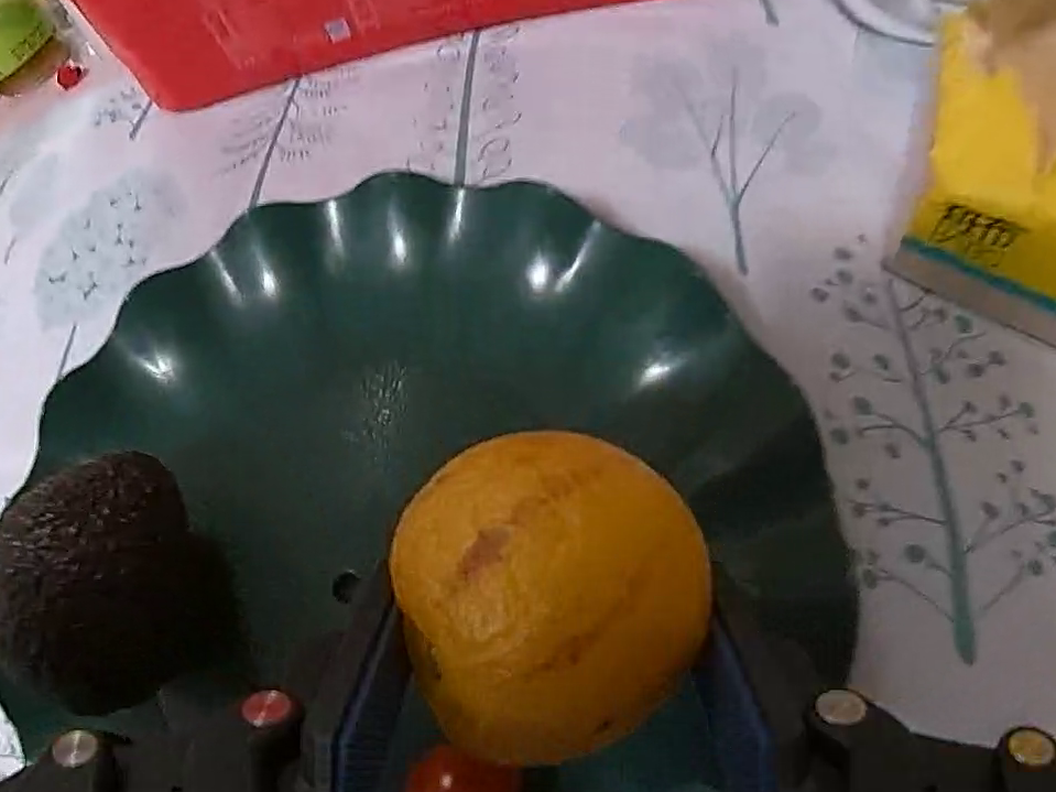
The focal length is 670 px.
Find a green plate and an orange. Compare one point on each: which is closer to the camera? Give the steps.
Green plate: at (356, 337), depth ≈ 19.1 cm
Orange: at (551, 581), depth ≈ 8.8 cm
Comparison: 8.8 < 19.1
Closer to the camera: orange
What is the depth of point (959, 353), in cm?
17.3
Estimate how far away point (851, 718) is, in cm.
7.2
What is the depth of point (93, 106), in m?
0.30
